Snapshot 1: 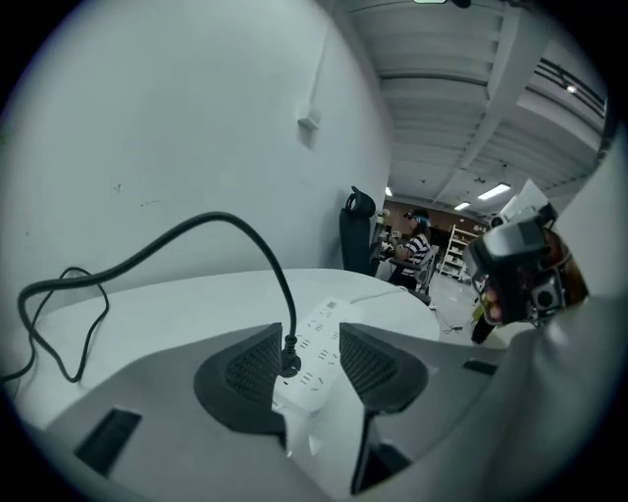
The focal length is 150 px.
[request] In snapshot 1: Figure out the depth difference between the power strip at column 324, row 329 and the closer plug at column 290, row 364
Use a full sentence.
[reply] The depth offset of the power strip at column 324, row 329 relative to the plug at column 290, row 364 is 8.0 centimetres.
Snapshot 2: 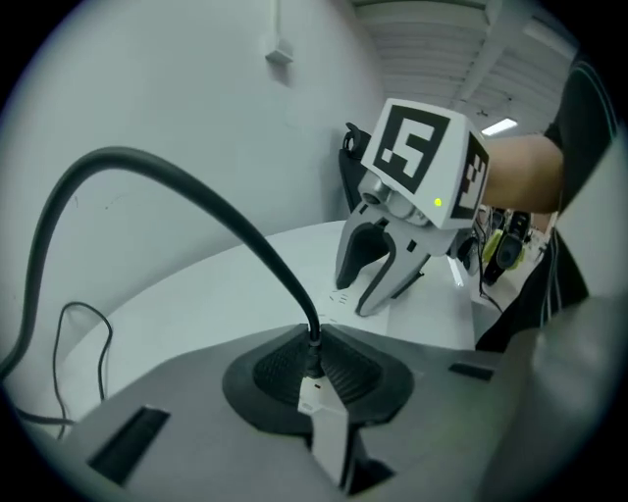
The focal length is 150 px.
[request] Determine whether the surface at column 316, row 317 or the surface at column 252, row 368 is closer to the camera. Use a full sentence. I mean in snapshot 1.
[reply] In the depth comparison of the surface at column 316, row 317 and the surface at column 252, row 368, the closer one is the surface at column 252, row 368.
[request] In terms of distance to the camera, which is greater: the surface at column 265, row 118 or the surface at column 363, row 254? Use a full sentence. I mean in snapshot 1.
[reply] For the surface at column 265, row 118 versus the surface at column 363, row 254, the deeper object is the surface at column 363, row 254.
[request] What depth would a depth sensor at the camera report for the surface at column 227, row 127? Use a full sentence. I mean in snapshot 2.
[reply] The camera is separated from the surface at column 227, row 127 by 26.8 centimetres.
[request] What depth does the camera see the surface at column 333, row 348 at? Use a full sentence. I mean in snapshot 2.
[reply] The distance from the camera to the surface at column 333, row 348 is 8.6 centimetres.
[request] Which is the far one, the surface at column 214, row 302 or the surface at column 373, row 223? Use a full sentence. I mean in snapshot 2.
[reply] Of the surface at column 214, row 302 and the surface at column 373, row 223, the more distant from the viewpoint is the surface at column 214, row 302.
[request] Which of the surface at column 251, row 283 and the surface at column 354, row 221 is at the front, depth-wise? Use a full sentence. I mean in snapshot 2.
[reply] Of the surface at column 251, row 283 and the surface at column 354, row 221, the one in front from the camera's view is the surface at column 354, row 221.
